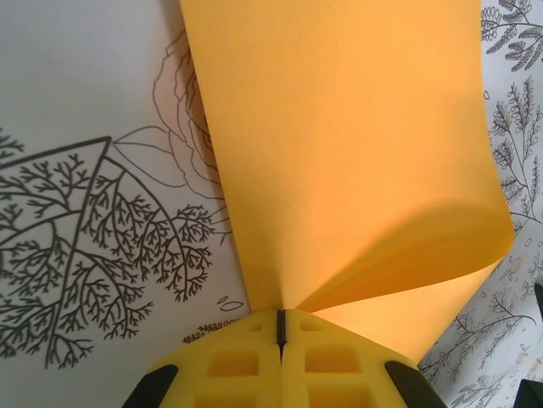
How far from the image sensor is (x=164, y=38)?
6.1 cm

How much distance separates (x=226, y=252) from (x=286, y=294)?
0.078 feet

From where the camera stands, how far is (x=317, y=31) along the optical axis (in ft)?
0.249

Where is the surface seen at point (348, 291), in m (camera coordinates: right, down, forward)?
(0.023, 0.027, 0.104)

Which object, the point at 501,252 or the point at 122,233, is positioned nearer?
the point at 122,233

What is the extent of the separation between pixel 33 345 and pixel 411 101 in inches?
4.33

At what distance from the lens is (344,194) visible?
0.307ft

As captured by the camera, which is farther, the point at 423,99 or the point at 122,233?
the point at 423,99

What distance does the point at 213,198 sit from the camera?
75 mm

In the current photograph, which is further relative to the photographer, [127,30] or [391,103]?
[391,103]

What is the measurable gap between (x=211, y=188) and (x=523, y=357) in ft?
0.832

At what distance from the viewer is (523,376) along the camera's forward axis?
231 mm

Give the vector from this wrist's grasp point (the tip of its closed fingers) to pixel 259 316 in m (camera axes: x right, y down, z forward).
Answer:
(-0.006, -0.006, -0.009)

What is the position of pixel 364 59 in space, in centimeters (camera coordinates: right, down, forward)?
(2.3, -3.7, 8.5)

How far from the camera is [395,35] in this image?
0.286 ft

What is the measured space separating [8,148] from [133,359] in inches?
2.02

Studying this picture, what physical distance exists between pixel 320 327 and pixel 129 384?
4.7 cm

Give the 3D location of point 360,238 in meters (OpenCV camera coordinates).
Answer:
(0.026, 0.010, 0.101)

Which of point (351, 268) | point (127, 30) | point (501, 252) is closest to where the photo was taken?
point (127, 30)

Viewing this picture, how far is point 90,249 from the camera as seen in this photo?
64mm

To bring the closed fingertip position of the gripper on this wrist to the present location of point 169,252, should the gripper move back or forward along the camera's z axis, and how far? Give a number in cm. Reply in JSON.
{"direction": "back", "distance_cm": 2.1}

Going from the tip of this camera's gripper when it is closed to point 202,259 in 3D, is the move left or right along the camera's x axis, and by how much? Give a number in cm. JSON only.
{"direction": "left", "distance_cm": 1.9}

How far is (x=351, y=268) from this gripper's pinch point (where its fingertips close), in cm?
2.8

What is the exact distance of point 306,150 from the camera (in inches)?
3.28

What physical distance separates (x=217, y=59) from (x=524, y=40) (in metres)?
0.120

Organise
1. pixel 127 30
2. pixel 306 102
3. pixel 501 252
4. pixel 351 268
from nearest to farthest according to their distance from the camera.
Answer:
pixel 127 30
pixel 306 102
pixel 351 268
pixel 501 252

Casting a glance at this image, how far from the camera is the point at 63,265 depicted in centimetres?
6.3
